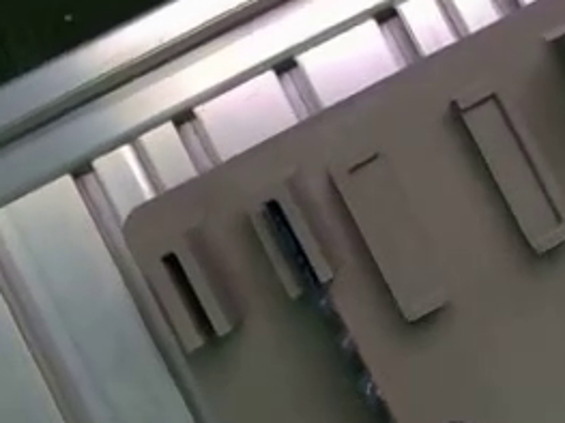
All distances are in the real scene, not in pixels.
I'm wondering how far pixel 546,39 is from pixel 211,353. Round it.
about 16 centimeters
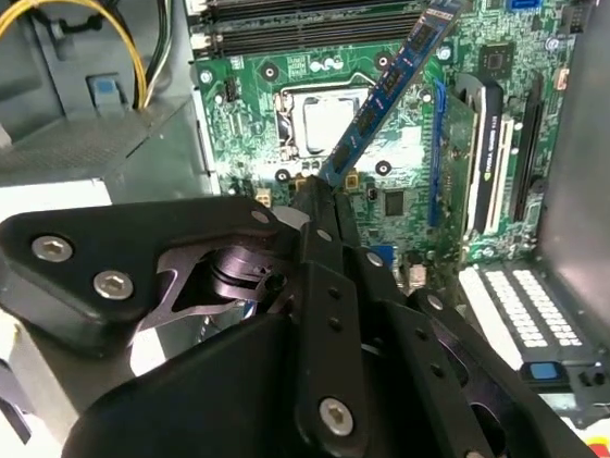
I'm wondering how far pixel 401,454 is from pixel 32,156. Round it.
about 23 centimeters
